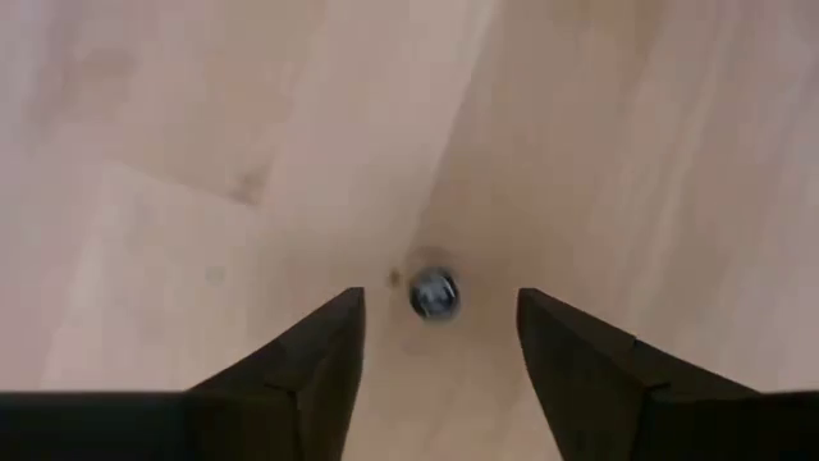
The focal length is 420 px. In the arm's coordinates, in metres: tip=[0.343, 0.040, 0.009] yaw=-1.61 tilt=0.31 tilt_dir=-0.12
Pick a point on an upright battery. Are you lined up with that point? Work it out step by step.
Upright battery: at (435, 293)
Going straight down, the gripper lands at: (447, 300)
Error right in the image ≈ -0.004 m
Error up in the image ≈ 0.002 m
Image right, in the arm's axes = (cos(yaw), sin(yaw)) = (cos(-1.61), sin(-1.61)) = (-0.039, -0.999)
Image up, in the arm's axes = (-sin(yaw), cos(yaw)) = (0.999, -0.039)
Move = error right × image right + error up × image up = -0.004 × (-0.039, -0.999) + 0.002 × (0.999, -0.039) = (0.002, 0.004) m
New position = tip + move = (0.343, 0.040) + (0.002, 0.004) = (0.345, 0.044) m
Length of the move = √(0.002² + 0.004²) = 0.004 m
Lined up (within 0.02 m)? 0.004 < 0.02, so yes
